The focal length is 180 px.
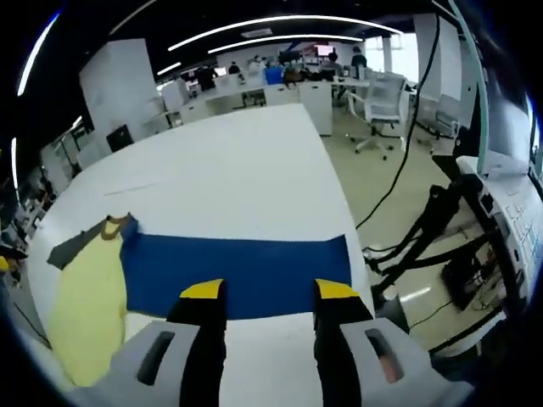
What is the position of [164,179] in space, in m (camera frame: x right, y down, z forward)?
(-0.281, -0.066, 0.423)

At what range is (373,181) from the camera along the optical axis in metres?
1.436

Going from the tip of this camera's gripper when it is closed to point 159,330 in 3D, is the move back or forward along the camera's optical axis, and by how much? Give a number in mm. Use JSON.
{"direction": "back", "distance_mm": 81}

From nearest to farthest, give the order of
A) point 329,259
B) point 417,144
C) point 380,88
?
1. point 329,259
2. point 380,88
3. point 417,144

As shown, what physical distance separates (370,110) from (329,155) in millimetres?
682

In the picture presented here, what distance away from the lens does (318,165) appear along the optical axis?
1.136 ft

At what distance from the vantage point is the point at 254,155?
420 mm

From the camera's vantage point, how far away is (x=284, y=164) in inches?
14.44

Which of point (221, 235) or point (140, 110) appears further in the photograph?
point (140, 110)

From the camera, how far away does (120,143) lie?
6.244 ft

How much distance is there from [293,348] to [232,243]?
15.5cm

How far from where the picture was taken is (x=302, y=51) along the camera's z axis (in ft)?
12.576

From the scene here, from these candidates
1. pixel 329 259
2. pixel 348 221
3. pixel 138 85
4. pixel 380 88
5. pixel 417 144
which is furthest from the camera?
pixel 138 85

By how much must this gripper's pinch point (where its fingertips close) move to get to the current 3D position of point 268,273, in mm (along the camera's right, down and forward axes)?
(-12, 25, 70)

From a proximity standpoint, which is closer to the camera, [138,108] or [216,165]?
[216,165]

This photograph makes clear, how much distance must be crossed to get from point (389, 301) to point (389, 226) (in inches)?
24.61

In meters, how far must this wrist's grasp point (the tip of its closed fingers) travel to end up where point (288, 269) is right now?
0.074

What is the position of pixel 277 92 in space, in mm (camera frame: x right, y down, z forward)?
(104, -1296, 1815)

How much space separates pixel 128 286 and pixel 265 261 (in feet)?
0.716

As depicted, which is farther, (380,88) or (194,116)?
(194,116)

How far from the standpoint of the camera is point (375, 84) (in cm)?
120.1

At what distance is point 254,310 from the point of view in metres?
0.165

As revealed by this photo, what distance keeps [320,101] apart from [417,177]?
139.1 cm

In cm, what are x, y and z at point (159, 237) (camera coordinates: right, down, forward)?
(-18.9, 5.9, 26.6)

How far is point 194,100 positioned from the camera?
2.038m

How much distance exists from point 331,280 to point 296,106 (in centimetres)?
80.4

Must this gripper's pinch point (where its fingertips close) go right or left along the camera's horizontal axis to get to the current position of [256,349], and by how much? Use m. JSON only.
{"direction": "left", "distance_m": 0.023}
